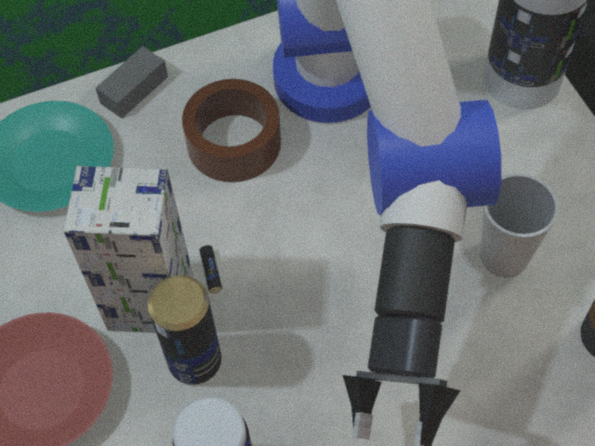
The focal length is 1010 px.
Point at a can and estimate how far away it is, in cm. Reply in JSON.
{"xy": [185, 329], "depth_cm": 86.5}
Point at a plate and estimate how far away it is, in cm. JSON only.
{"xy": [50, 379], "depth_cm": 97.9}
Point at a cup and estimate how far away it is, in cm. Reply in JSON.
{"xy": [516, 215], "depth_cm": 101.6}
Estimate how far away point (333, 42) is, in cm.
103.3
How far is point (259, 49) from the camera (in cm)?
118.9
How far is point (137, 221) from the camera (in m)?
0.841
